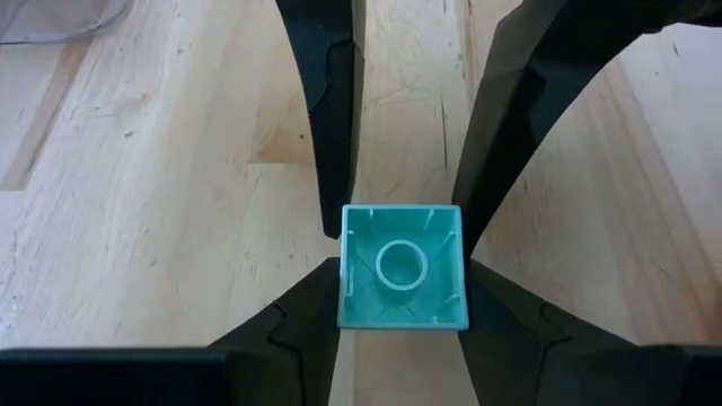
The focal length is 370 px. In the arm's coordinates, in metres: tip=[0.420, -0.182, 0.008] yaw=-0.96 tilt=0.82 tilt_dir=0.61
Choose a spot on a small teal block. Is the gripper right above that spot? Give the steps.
Small teal block: pixel (403, 268)
Where the gripper would land: (397, 270)
Error right in the image ≈ 0.000 m
Error up in the image ≈ -0.004 m
Image right, in the arm's axes = (cos(yaw), sin(yaw)) = (cos(-0.96), sin(-0.96)) = (0.574, -0.819)
Image up, in the arm's axes = (-sin(yaw), cos(yaw)) = (0.819, 0.574)
Move = error right * image right + error up * image up = 0.000 * (0.574, -0.819) + (-0.004) * (0.819, 0.574) = (-0.003, -0.002) m
New position = tip + move = (0.420, -0.182) + (-0.003, -0.002) = (0.417, -0.184) m
Distance to move = sqrt((-0.003)^2 + (-0.002)^2) = 0.004 m
Lined up (within 0.02 m)? 0.004 < 0.02, so yes
